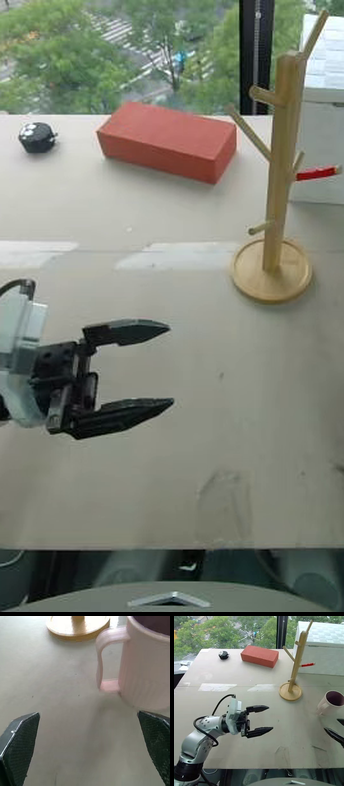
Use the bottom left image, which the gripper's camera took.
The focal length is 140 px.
How far off is the mug located at <150, 669> from whoever took this picture? No need to be exact.
Answer: 118 millimeters
How far off is the spot at <5, 732> from whoever took this picture? No need to be exact.
Answer: 66 millimeters
How far off is the spot at <112, 763> from whoever took this picture? No need to be exact.
Answer: 138 millimeters
How far off is the spot at <67, 675> from whoever took this picture? No need to be exact.
Answer: 206 millimeters
How far off is the spot at <88, 701> from whoever took this picture? No need to be exact.
Answer: 179 millimeters
How far off is the spot at <88, 723> from whoever took this picture? No need to be exact.
Answer: 162 millimeters
